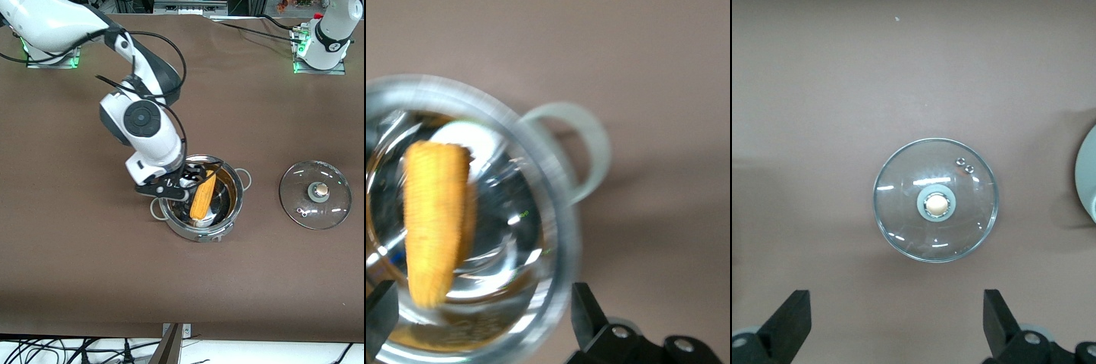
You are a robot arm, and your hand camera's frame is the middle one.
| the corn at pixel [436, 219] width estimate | 6 cm |
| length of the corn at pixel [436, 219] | 14 cm |
